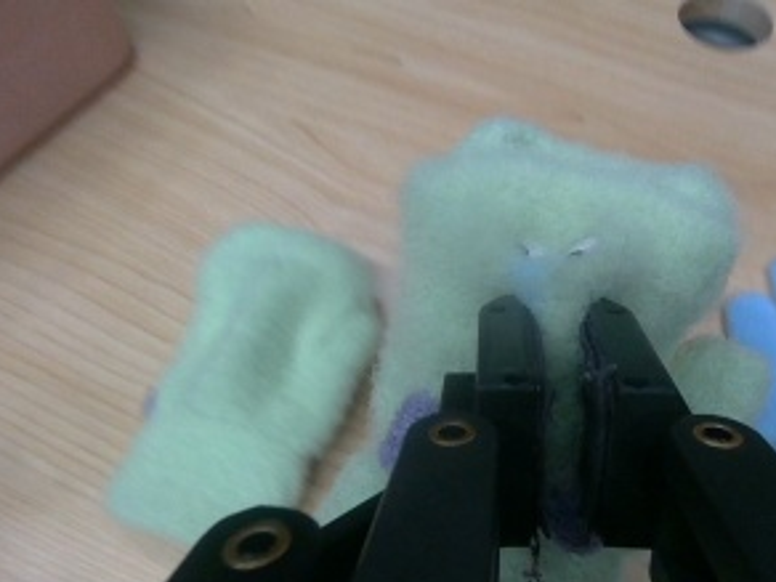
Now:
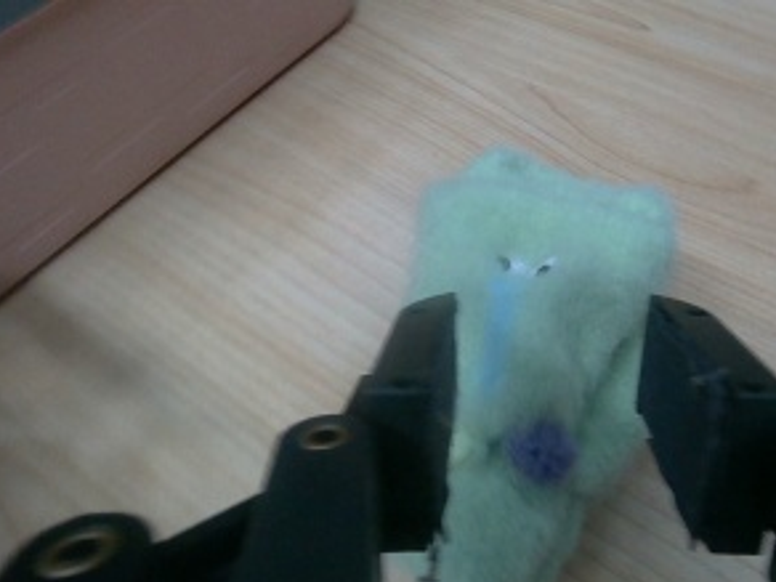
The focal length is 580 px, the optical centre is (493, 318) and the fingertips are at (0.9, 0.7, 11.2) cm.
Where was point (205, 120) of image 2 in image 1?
out of view
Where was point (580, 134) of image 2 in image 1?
[337, 161]
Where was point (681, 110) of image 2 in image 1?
[424, 133]
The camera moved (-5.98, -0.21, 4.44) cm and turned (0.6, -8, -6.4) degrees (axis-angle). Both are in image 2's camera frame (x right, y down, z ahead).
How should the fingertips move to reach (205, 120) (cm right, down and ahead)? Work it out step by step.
Same point in image 1: out of view, so can't triangulate
Estimated depth ~ 23.4 cm
Right of the camera = (x - centre x) * depth / focal length = (205 - 493) * 23.4 / 580 = -11.6 cm
Down from the camera = (y - centre y) * depth / focal length = (120 - 318) * 23.4 / 580 = -8.0 cm
Offset = (right, down, depth) - fingertips = (-11.6, -8.0, 23.4) - (0.9, 0.7, 11.2) = (-12.5, -8.7, 12.2) cm
Is that point where the fingertips would close? no
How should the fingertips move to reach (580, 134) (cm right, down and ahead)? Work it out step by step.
Same point in image 1: (337, 161)
Lens distortion: small
Without the rotation = (337, 161) rotated by (-0.6, 8, 6.4) degrees = (439, 160)
Parallax in x = 439 - 580 = -141 px
Pixels from centre = 439 - 493 = -54 px
Depth = (focal length * move right - pixels from centre * move ahead) / parallax = (580 * (-5.98) - (-54) * 4.44) / (-141) = (-3468.4 - (-239.76)) / (-141) = -3228.64 / (-141) = 22.9 cm
Right of the camera = (x - centre x) * depth / focal length = (580 - 493) * 22.9 / 580 = 3.4 cm
Down from the camera = (y - centre y) * depth / focal length = (134 - 318) * 22.9 / 580 = -7.3 cm
Offset = (right, down, depth) - fingertips = (3.4, -7.3, 22.9) - (0.9, 0.7, 11.2) = (2.5, -8.0, 11.7) cm
Is that point where the fingertips would close? no
